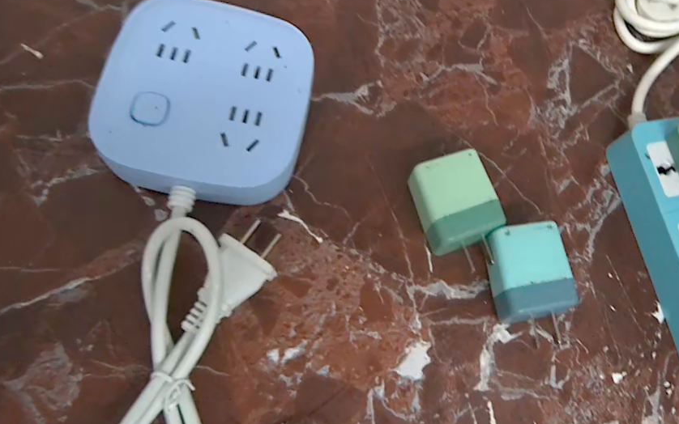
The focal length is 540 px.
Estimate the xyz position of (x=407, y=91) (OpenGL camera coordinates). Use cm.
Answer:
(4.5, 7.3, -34.1)

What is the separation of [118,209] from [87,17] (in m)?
0.112

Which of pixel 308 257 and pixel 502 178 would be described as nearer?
pixel 308 257

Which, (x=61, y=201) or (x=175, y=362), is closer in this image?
(x=175, y=362)

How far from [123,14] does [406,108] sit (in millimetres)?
171

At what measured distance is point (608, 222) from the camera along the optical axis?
0.325 m

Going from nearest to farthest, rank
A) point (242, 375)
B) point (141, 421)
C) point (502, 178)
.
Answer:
point (141, 421)
point (242, 375)
point (502, 178)

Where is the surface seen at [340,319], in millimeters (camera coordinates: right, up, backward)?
(3, -51, -297)

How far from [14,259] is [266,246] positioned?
0.372 feet

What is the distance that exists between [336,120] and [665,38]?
0.848 feet

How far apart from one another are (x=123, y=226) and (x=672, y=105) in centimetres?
36.2

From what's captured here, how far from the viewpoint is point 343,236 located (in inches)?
12.21

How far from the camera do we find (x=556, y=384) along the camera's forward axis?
0.294 meters

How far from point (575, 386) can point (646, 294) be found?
75 millimetres

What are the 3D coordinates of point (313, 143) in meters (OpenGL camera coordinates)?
(-0.013, 0.038, -0.325)

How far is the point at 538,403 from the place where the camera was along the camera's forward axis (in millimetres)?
291

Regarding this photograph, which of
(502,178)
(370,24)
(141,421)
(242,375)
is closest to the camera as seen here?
(141,421)

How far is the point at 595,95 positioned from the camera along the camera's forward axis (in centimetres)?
35.4

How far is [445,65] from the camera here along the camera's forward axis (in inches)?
13.75

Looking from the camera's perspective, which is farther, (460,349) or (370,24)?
(370,24)

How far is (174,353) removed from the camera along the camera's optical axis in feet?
0.900

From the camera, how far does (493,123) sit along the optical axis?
0.339 m

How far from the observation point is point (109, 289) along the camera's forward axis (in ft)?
0.967
